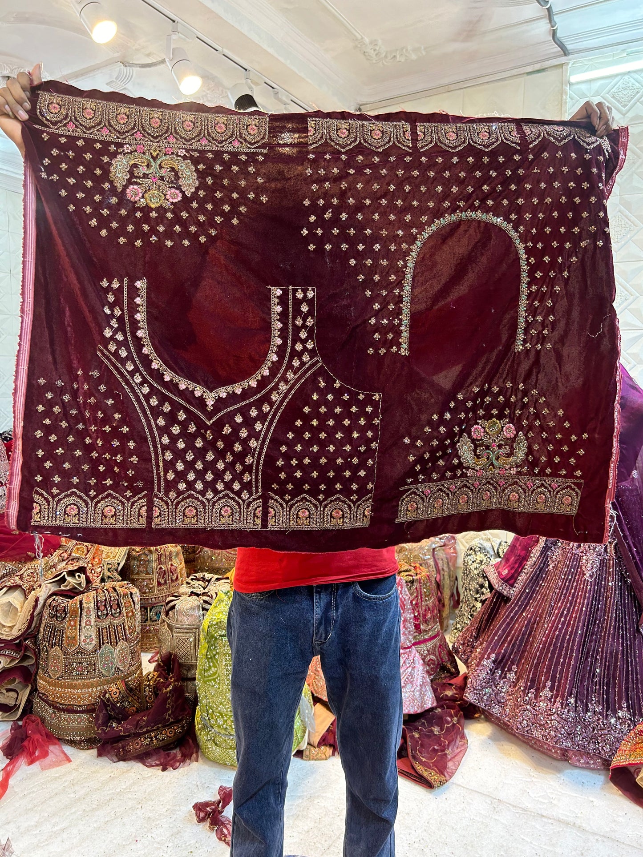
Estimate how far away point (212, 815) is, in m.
1.832
